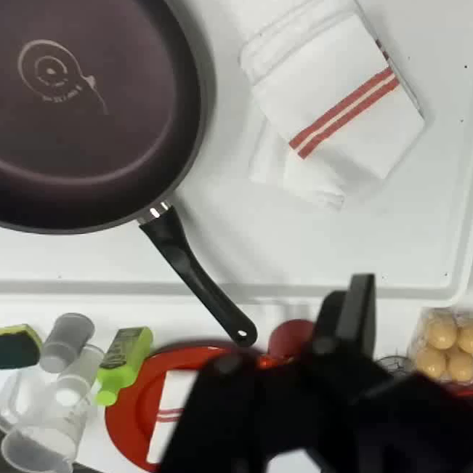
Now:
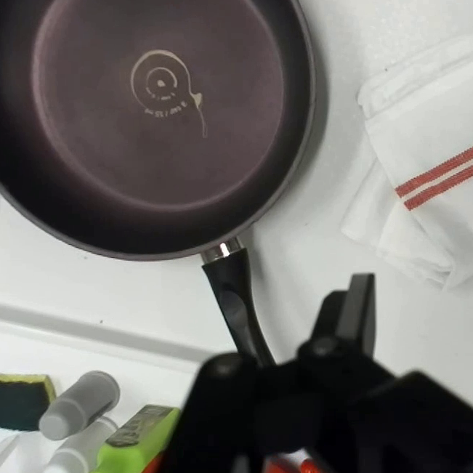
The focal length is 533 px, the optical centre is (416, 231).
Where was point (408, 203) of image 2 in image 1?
[301, 153]
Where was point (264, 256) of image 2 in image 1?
[188, 204]
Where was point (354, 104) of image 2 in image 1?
[237, 67]
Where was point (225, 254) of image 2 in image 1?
[157, 215]
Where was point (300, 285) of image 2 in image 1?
[224, 220]
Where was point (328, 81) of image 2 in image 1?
[209, 49]
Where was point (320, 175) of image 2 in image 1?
[220, 131]
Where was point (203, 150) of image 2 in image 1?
[109, 125]
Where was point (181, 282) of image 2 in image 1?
[120, 236]
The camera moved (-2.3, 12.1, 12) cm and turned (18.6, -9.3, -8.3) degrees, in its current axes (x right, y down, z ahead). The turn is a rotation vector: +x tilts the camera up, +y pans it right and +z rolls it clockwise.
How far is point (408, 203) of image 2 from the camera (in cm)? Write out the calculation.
In image 1: (301, 153)
Lens distortion: small
Without the rotation = (301, 153) rotated by (-18.6, 9.3, 8.3) degrees = (389, 318)
Shift in y = 318 - 203 = 115 px
Pixels from centre = 318 - 231 = 87 px
Depth = (focal length * move down - pixels from centre * move ahead) / shift = (533 * 12.1 - 87 * 12) / 115 = (6449.3 - 1044) / 115 = 5405.3 / 115 = 47.0 cm
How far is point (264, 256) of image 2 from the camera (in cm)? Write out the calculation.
In image 1: (188, 204)
Lens distortion: small
Without the rotation = (188, 204) rotated by (-18.6, 9.3, 8.3) degrees = (274, 351)
Shift in y = 351 - 256 = 95 px
Pixels from centre = 351 - 231 = 120 px
Depth = (focal length * move down - pixels from centre * move ahead) / shift = (533 * 12.1 - 120 * 12) / 95 = (6449.3 - 1440) / 95 = 5009.3 / 95 = 52.7 cm
